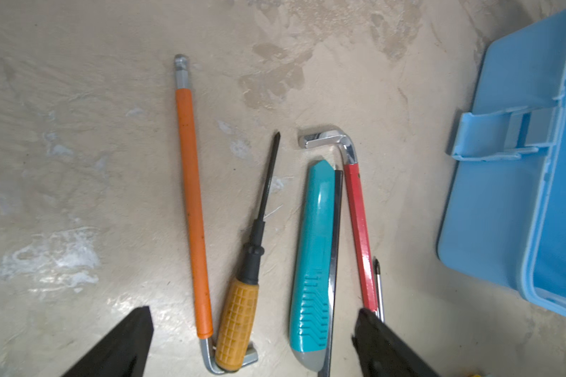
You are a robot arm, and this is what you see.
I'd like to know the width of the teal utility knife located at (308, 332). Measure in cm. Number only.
2.8

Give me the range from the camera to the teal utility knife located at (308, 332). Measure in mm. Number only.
185

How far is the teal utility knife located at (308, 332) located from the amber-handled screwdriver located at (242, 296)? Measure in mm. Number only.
66

